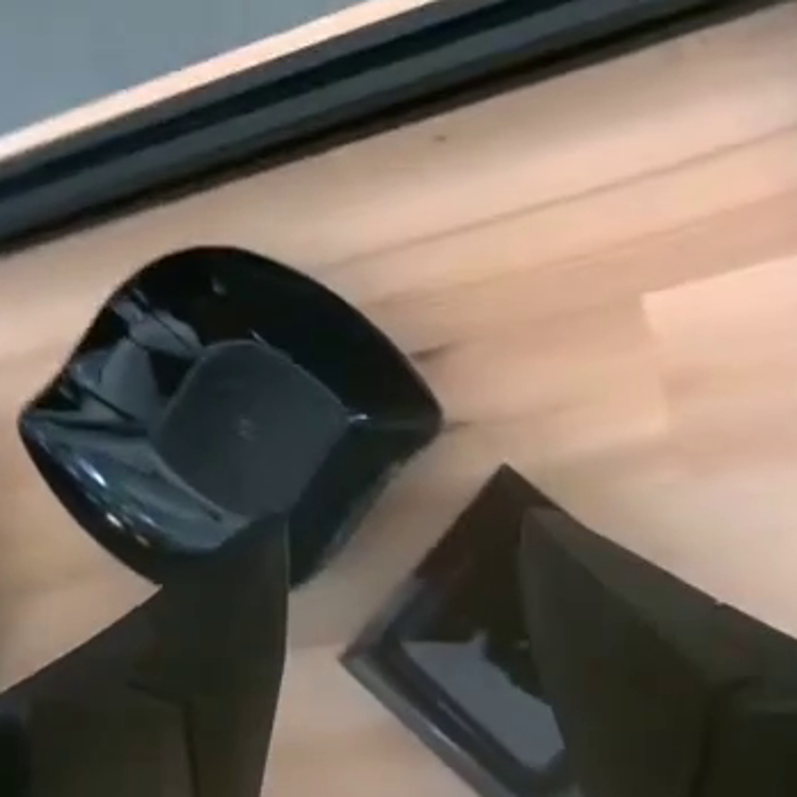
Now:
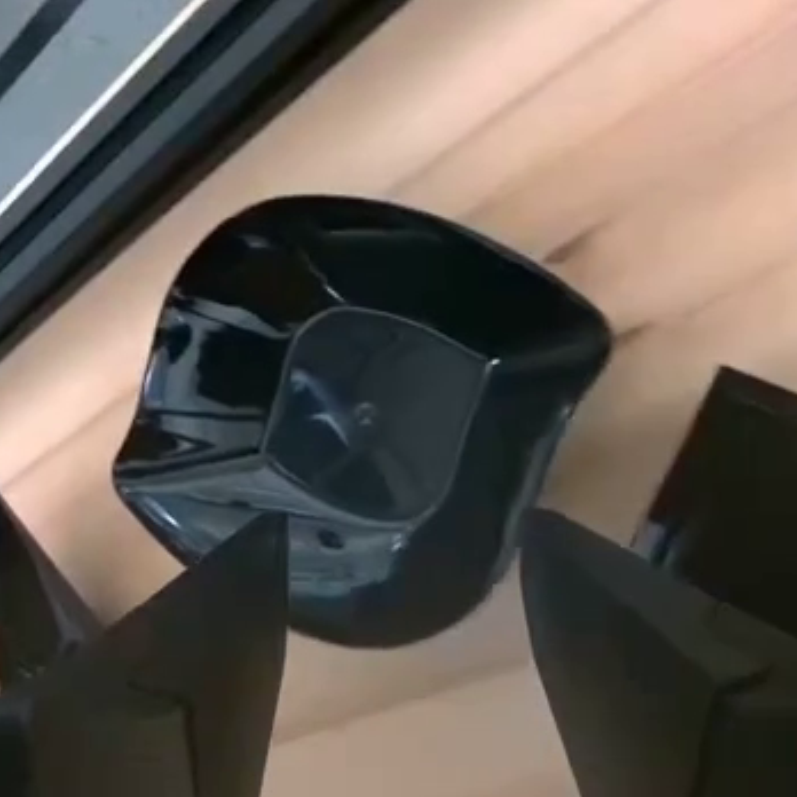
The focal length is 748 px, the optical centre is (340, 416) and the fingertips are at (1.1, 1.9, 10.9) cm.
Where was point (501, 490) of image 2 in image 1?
[337, 510]
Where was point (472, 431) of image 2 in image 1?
[325, 463]
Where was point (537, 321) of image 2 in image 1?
[394, 397]
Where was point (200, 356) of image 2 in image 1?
[128, 343]
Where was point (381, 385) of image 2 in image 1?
[265, 410]
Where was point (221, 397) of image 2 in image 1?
[130, 381]
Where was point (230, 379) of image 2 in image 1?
[143, 369]
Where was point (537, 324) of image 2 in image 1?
[393, 398]
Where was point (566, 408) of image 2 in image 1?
[396, 465]
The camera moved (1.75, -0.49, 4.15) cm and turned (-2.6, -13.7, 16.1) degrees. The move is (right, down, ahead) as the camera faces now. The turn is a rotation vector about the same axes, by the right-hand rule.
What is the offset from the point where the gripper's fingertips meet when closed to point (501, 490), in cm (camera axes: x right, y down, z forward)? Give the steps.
Same point in image 1: (337, 510)
Lens distortion: small
With the camera's turn undone = (337, 510) rotated by (2.6, 13.7, -16.1) degrees = (539, 450)
Parallax in y = 450 − 490 = -40 px
Pixels from centre = 450 − 416 = 34 px
Depth = (focal length × move down − pixels from centre × move ahead) ÷ parallax = (748 × (-0.49) − 34 × 4.15) ÷ (-40) = (-366.52 − 141.1) ÷ (-40) = -507.62 ÷ (-40) = 12.7 cm
Right of the camera = (x − centre x) × depth ÷ focal length = (501 − 340) × 12.7 ÷ 748 = 2.7 cm
Down from the camera = (y − centre y) × depth ÷ focal length = (490 − 416) × 12.7 ÷ 748 = 1.3 cm
Offset = (right, down, depth) − fingertips = (2.7, 1.3, 12.7) − (1.1, 1.9, 10.9) = (1.6, -0.6, 1.8) cm
Between the fingers? no
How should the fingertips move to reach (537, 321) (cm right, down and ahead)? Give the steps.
Same point in image 1: (394, 397)
Lens distortion: small
With the camera's turn undone = (394, 397) rotated by (2.6, 13.7, -16.1) degrees = (566, 321)
Parallax in x = 566 − 537 = 29 px
Pixels from centre = 566 − 340 = 226 px
Depth = (focal length × move right − pixels from centre × move ahead) ÷ parallax = (748 × 1.75 − 226 × 4.15) ÷ 29 = (1309 − 937.9) ÷ 29 = 371.1 ÷ 29 = 12.8 cm
Right of the camera = (x − centre x) × depth ÷ focal length = (537 − 340) × 12.8 ÷ 748 = 3.4 cm
Down from the camera = (y − centre y) × depth ÷ focal length = (321 − 416) × 12.8 ÷ 748 = -1.6 cm
Offset = (right, down, depth) − fingertips = (3.4, -1.6, 12.8) − (1.1, 1.9, 10.9) = (2.3, -3.5, 1.9) cm
Between the fingers? no
